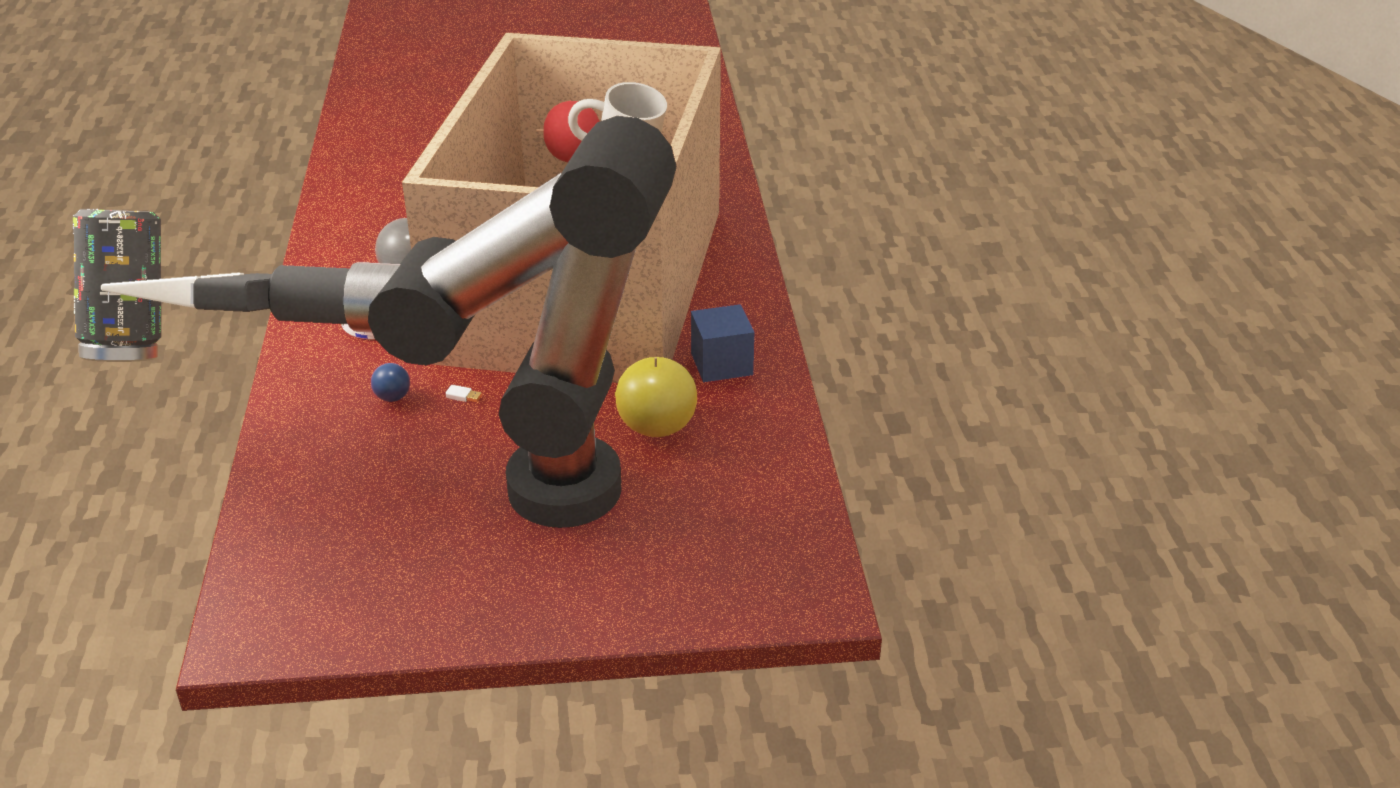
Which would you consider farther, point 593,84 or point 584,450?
point 593,84

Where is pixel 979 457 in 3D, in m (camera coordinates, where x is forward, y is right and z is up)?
(2.716, 0.523, -0.119)

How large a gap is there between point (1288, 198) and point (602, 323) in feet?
9.052

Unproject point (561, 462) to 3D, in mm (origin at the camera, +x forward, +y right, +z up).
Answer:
(1334, -127, -63)

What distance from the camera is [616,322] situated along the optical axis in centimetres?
149.4

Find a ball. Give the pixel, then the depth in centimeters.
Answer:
(390, 382), 148.7 centimeters

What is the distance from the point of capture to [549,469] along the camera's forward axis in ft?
4.398

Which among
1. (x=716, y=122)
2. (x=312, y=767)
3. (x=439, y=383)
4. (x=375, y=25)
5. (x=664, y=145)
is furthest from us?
(x=375, y=25)

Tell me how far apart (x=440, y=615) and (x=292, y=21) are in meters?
3.543

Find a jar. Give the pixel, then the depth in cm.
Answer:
(113, 261), 132.7 cm

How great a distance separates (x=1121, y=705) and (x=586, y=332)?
1.346m

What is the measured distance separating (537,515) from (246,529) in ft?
0.894

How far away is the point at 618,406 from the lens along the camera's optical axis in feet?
4.741

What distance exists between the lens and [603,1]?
94.49 inches

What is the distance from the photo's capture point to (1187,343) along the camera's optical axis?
3018mm

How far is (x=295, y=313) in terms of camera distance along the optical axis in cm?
132.6

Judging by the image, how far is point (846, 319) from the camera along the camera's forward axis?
3.089m

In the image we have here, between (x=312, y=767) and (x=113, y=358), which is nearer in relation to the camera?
(x=113, y=358)

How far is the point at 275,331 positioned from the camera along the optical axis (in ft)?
5.309
